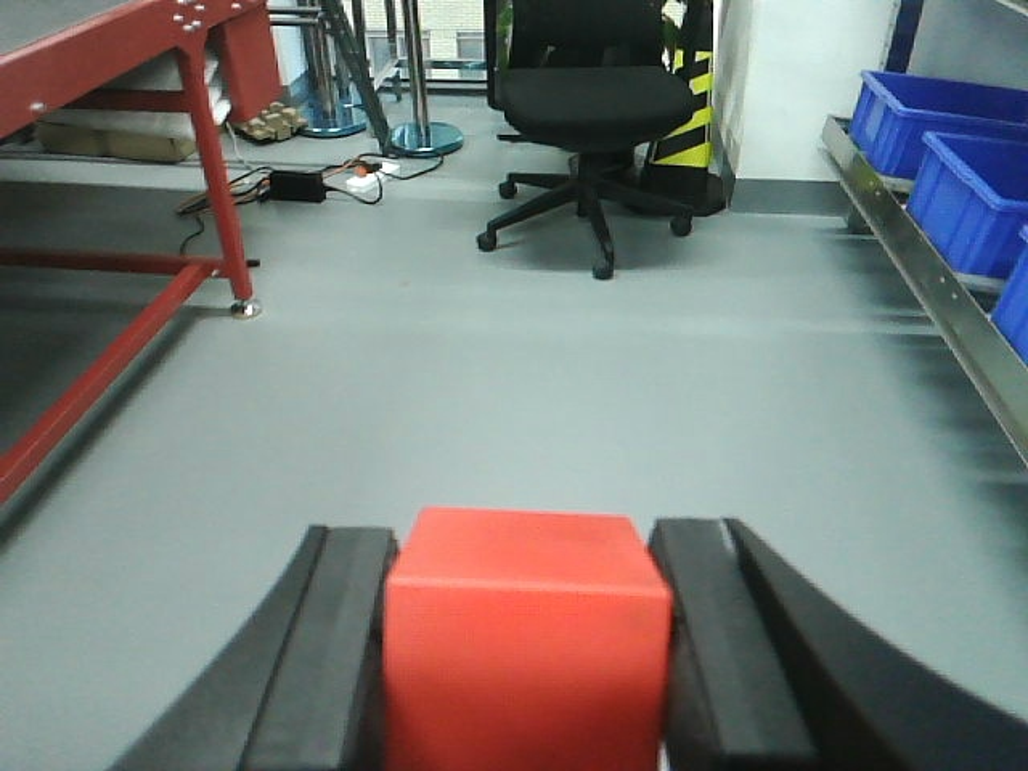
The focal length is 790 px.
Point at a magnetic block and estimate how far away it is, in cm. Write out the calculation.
Position in the image: (527, 635)
Edge pixels: (384, 639), (670, 639)
Apparent size = 670 - 384 = 286 px
Actual size ~ 3.3 cm
Distance from the camera = focal length * actual size / apparent size = 790 * 3.3 / 286 = 9.1 cm
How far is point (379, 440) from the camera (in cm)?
164.2
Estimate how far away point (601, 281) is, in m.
2.175
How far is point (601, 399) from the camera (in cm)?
174.5
